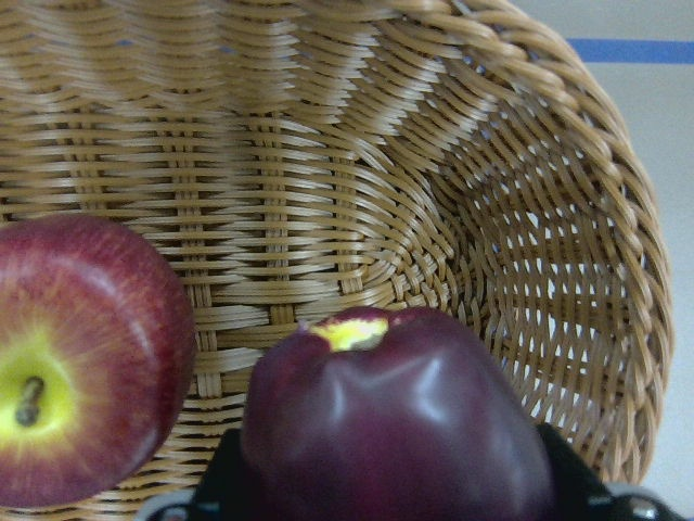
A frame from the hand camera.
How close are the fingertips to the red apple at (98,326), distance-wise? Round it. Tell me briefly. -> approx 9 cm
